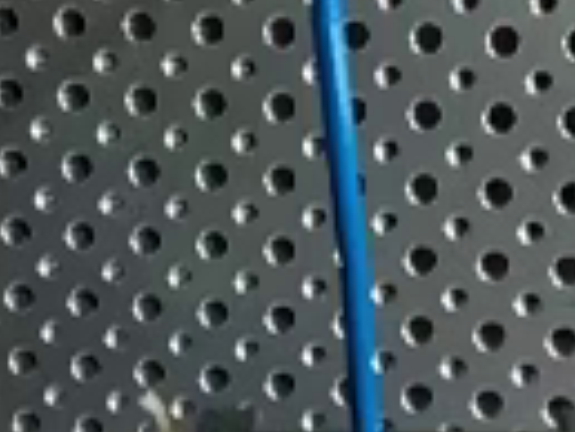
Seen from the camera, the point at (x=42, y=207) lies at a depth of 39.4cm.
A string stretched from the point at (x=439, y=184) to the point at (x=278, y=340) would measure 6.5cm.
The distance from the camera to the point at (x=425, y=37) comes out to 35.6cm.
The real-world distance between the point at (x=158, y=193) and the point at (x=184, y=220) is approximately 1.1cm.
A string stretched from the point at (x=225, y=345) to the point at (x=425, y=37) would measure 10.5cm.
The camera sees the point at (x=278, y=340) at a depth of 38.1cm.
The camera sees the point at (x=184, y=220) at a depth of 38.2cm.
